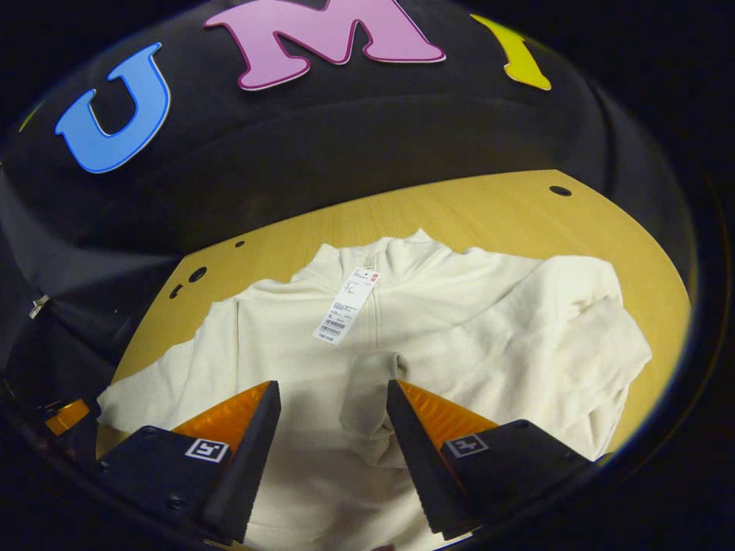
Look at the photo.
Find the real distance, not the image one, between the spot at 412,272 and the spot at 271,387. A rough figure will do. 23 centimetres
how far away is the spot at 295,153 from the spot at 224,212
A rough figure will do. 23 centimetres
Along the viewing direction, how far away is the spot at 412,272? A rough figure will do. 31 centimetres
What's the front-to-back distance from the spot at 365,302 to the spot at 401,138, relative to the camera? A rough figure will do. 12 centimetres
